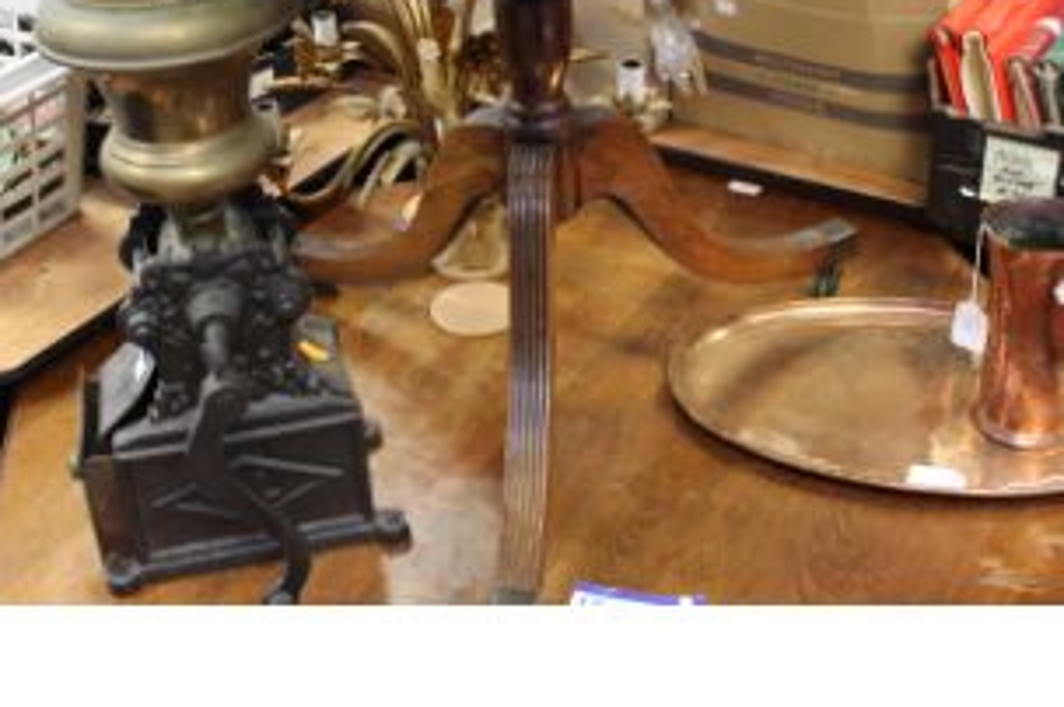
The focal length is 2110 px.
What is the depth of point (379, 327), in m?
2.323
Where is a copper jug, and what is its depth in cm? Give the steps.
Pixel: (1034, 316)
Opposite edges: (1016, 446), (1048, 201)
Apparent size = sqrt((1048 - 1016)^2 + (446 - 201)^2) = 247 px
Actual size: about 23.3 cm
Distance from the camera = focal length * actual size / apparent size = 2110 * 23.3 / 247 = 199.0 cm
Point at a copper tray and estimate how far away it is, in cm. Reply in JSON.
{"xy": [908, 404], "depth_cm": 209.9}
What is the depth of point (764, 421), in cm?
209.4
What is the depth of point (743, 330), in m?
2.225
